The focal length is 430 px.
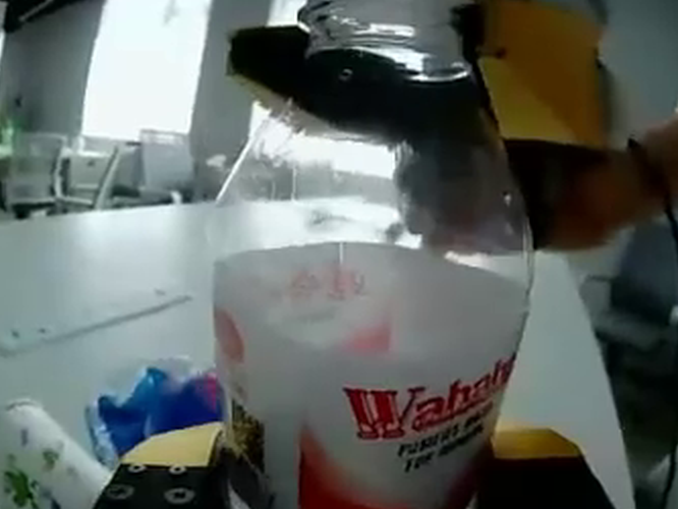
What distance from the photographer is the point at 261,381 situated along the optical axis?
0.072 m

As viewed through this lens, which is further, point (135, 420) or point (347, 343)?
point (135, 420)

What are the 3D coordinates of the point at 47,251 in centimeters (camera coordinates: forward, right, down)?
(64.8, -52.3, -0.3)

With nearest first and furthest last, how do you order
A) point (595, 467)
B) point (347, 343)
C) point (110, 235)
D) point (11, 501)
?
point (347, 343)
point (11, 501)
point (595, 467)
point (110, 235)

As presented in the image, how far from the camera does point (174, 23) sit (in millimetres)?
3143

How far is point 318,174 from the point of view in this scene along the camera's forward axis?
2.76 inches

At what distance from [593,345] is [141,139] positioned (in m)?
2.249

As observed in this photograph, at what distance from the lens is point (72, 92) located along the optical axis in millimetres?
3795

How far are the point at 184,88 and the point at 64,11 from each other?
2.647m

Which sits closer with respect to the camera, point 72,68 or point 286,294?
point 286,294

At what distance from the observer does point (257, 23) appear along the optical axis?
278.0 cm

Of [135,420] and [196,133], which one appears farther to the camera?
[196,133]

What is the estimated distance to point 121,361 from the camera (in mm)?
387

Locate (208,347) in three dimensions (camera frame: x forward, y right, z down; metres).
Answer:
(0.458, -0.145, 0.103)

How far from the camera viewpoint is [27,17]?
4.049m

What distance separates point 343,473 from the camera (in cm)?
7.0

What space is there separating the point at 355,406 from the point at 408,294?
0.020 metres

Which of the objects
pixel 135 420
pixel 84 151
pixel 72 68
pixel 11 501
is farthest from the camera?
pixel 72 68

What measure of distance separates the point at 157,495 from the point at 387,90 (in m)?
0.091

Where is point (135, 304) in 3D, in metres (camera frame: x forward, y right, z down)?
(0.523, -0.268, 0.067)

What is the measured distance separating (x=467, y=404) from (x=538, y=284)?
0.996 metres

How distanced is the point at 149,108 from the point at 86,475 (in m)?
3.813

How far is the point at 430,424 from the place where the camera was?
6.9 centimetres
